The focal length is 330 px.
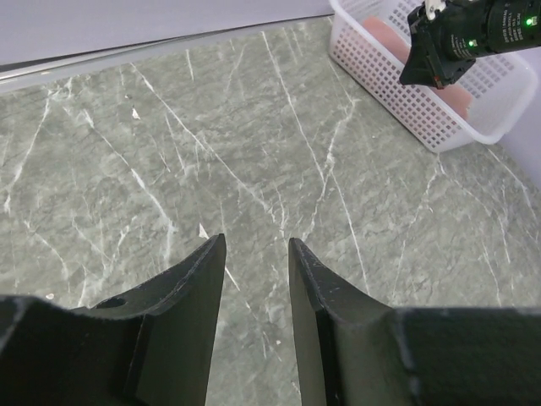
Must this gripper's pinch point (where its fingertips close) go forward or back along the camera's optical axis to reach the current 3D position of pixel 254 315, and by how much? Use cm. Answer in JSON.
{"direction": "forward", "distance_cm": 24.8}

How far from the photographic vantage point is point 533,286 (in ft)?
1.740

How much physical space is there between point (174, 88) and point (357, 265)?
14.64 inches

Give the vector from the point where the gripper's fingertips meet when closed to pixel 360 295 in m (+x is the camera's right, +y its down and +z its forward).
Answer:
(0.029, 0.006, -0.064)

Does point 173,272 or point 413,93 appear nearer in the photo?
point 173,272

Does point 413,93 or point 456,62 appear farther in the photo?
point 413,93

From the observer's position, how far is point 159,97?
1.580 ft

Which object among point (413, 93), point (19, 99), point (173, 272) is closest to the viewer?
point (173, 272)

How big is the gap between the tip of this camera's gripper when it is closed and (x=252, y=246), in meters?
0.284

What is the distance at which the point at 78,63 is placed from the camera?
1.561 feet

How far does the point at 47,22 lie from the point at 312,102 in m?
0.388

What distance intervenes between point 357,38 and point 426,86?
0.138m

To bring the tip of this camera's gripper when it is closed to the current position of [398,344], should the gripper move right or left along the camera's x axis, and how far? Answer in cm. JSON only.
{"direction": "right", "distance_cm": 1.9}

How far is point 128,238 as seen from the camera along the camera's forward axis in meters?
0.394

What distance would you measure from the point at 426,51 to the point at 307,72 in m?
0.223

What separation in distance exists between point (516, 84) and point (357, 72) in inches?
11.62

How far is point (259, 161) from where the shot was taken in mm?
485

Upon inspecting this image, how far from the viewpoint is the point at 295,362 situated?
15.30 inches

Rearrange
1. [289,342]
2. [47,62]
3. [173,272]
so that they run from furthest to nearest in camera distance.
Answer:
[47,62]
[289,342]
[173,272]

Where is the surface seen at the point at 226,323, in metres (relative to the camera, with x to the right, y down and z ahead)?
(-0.050, 0.138, 0.386)

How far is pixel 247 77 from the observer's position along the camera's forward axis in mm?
542

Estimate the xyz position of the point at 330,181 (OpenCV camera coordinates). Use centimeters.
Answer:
(9.2, -3.6, 50.4)

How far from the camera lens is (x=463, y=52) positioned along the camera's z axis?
37.2 centimetres

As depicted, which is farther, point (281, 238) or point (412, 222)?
point (412, 222)

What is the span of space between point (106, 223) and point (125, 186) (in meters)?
0.053

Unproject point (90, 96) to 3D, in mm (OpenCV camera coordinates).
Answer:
(-247, -151, 454)

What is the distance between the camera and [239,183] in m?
0.462
